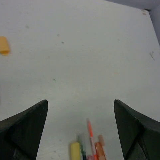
how far sideways is the yellow cap at (3,45) from the tool tip
Answer:
0.202 meters left
What's the forward offset of the yellow cap at (3,45) from the fingertips along the tool axis?
Answer:
0.196 meters
